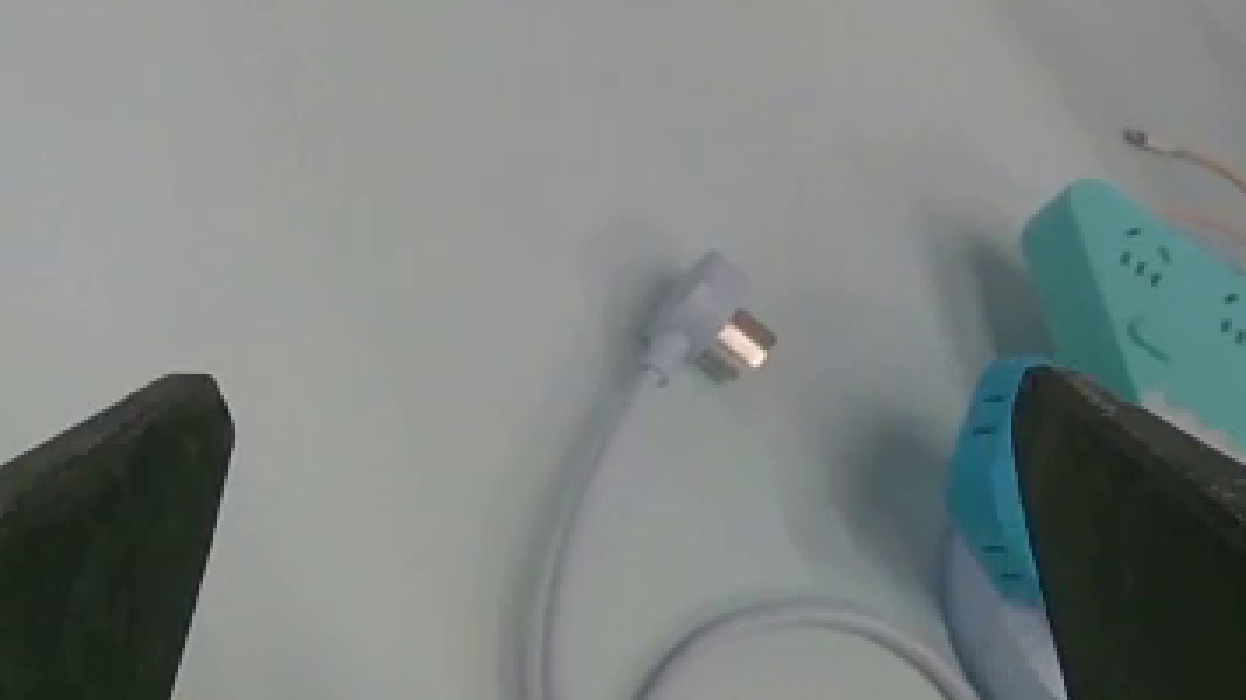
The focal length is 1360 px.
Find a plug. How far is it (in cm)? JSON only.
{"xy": [701, 320], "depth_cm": 43.2}
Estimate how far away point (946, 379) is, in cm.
47.3
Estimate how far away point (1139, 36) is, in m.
0.627
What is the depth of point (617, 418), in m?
0.414
